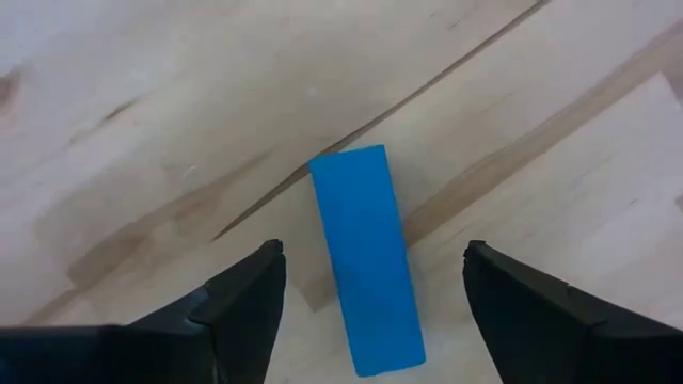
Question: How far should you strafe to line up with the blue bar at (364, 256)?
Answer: 4 mm to the left

